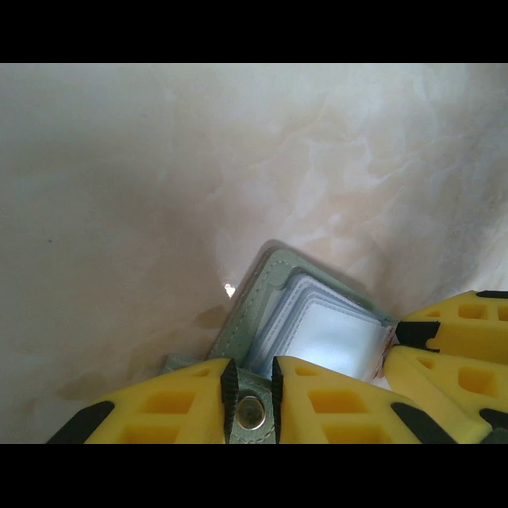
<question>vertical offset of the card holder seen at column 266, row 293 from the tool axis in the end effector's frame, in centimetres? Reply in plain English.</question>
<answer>In the wrist camera image, the vertical offset of the card holder seen at column 266, row 293 from the gripper's pointing line is 2.0 cm up.</answer>
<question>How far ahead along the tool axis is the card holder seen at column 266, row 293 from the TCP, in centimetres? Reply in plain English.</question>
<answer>In the pointing direction, the distance still to close between the jaws and the card holder seen at column 266, row 293 is 1.1 cm.</answer>
